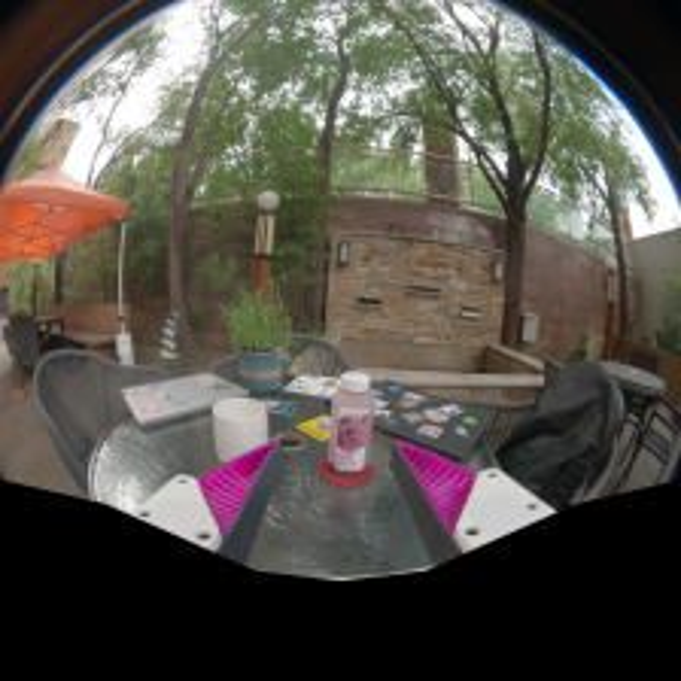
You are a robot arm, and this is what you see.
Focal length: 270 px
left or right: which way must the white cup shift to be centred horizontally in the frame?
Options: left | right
right
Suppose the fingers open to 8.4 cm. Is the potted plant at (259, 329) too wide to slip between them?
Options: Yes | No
Yes
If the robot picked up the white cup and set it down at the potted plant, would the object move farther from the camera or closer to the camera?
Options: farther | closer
farther
